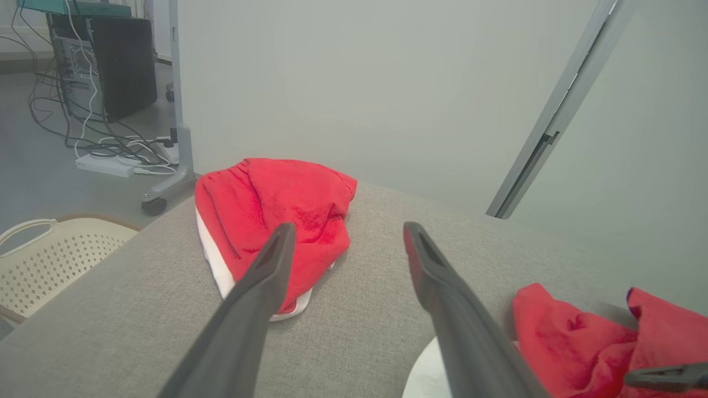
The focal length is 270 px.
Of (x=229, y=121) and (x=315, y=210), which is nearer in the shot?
(x=315, y=210)

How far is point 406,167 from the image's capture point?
2.408 ft

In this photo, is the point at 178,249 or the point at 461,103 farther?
the point at 461,103

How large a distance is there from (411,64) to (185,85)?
0.609 m

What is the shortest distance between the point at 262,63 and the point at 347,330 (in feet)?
2.203

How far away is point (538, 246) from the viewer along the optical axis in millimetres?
393

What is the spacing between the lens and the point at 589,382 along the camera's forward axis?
16.9cm

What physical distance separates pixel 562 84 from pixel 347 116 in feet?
1.613

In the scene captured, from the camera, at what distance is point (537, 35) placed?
54.8 centimetres

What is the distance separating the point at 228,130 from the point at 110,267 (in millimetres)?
628

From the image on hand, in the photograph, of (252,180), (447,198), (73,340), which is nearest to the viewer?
(73,340)

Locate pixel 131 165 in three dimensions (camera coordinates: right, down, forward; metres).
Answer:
(-0.822, -0.104, 1.000)

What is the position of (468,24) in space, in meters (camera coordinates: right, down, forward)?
(0.244, -0.355, 0.563)

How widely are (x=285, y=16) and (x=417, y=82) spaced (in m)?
0.339

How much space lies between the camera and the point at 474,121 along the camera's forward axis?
64.9cm

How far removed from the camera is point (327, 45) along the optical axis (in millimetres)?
632

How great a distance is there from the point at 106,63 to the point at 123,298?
4.433 feet

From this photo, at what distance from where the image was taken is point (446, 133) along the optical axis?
2.214 feet

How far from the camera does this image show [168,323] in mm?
190

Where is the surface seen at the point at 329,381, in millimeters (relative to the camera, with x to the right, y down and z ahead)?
(-15, 123, 177)

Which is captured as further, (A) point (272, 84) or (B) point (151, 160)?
(B) point (151, 160)

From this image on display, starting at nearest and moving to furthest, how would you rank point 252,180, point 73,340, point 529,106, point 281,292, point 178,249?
point 281,292
point 73,340
point 178,249
point 252,180
point 529,106

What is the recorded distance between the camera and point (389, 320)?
223 millimetres
